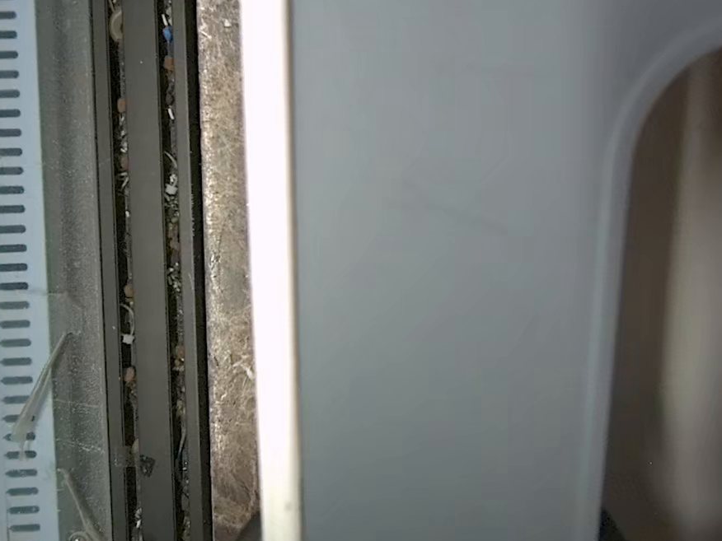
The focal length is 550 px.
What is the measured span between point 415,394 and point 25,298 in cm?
36.7

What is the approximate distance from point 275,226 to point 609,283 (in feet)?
0.142

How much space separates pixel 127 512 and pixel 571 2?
0.410 m

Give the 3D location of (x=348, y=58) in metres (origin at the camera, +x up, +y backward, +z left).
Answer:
(0.023, -0.063, 0.001)

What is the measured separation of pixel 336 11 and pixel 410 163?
18 mm

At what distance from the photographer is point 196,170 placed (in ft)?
1.193

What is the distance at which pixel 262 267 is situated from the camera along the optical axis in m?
0.070

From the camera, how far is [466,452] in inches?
3.02

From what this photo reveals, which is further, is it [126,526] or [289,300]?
[126,526]

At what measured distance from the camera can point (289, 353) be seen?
0.073 meters

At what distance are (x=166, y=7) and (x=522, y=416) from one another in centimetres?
35.7

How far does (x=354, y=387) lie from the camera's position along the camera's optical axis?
75mm

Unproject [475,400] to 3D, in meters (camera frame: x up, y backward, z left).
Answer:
(-0.016, -0.075, -0.016)

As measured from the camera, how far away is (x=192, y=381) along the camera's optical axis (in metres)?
0.377

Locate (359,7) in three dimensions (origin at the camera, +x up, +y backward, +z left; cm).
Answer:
(2.8, -6.1, 0.0)

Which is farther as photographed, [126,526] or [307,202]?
[126,526]

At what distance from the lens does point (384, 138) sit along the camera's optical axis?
6.5 centimetres

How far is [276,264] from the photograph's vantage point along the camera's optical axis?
2.75 inches

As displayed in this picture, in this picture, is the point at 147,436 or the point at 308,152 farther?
the point at 147,436

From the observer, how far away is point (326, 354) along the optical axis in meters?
0.073

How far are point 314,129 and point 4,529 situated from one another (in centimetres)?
42.3
